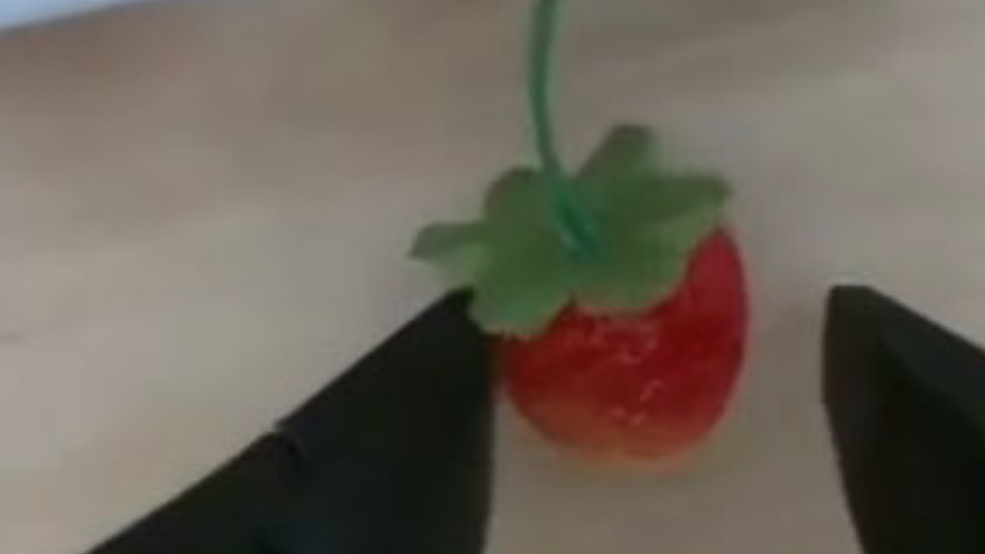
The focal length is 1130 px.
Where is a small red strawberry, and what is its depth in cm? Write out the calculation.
Location: (593, 263)
Endpoints: (538, 173), (708, 428)
Span in pixels = sqrt((708 - 538)**2 + (428 - 173)**2) = 306 px
Real span ~ 2.9 cm
Depth = focal length * real span / span in pixels = 1130 * 2.9 / 306 = 10.7 cm
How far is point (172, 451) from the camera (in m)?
0.114
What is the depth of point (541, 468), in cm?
11.4
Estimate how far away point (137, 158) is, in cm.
11.8
